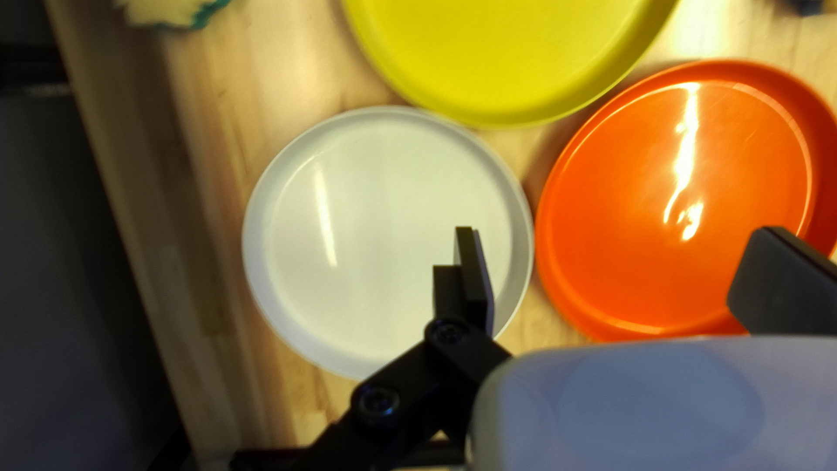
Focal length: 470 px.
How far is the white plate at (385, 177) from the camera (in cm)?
40.6
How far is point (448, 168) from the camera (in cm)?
39.4
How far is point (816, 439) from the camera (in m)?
0.06
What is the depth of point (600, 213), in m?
0.40
